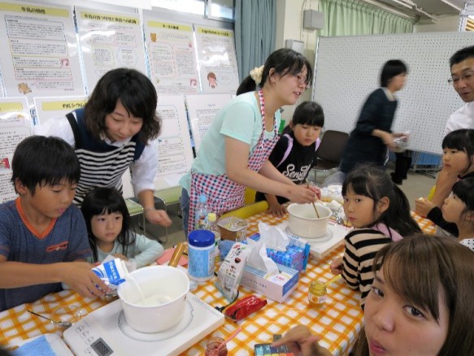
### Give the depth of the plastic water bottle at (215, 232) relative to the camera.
Around 5 ft.

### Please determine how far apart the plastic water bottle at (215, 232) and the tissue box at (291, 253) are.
That's roughly 1 ft.

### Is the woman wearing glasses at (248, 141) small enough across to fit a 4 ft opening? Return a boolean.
true

